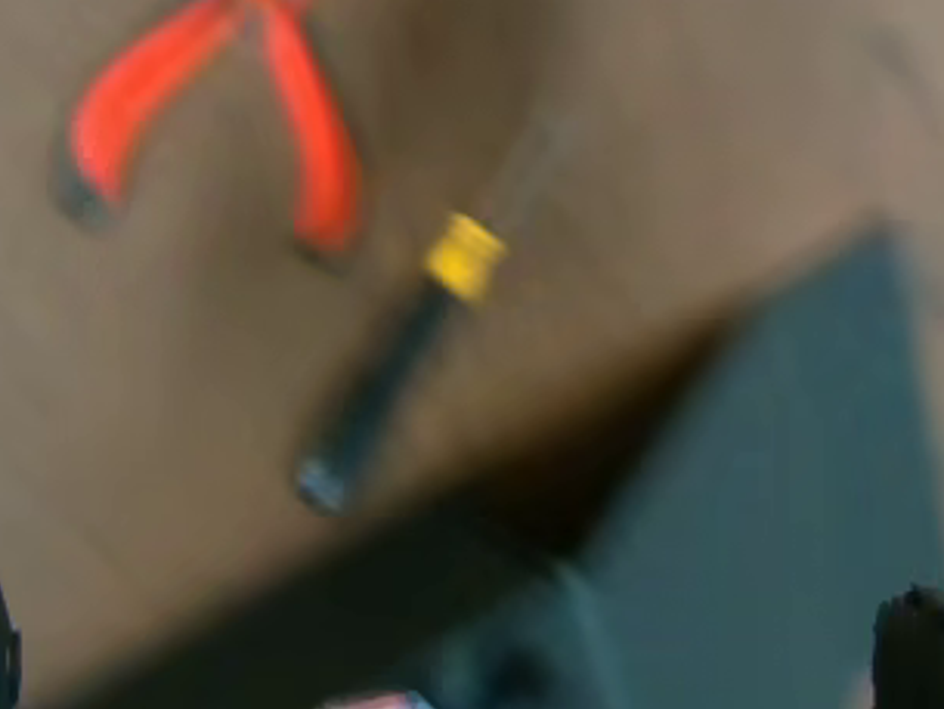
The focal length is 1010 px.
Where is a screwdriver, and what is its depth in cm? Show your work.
Pixel: (465, 252)
Opposite edges: (316, 506), (551, 116)
Size in the image = √((551 - 316)² + (506 - 116)²) = 455 px
Actual size ≈ 14.8 cm
Distance from the camera = focal length × actual size / size in the image = 1010 × 14.8 / 455 = 32.9 cm
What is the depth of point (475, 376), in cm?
33.6
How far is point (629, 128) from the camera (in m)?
0.356
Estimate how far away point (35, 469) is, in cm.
27.0
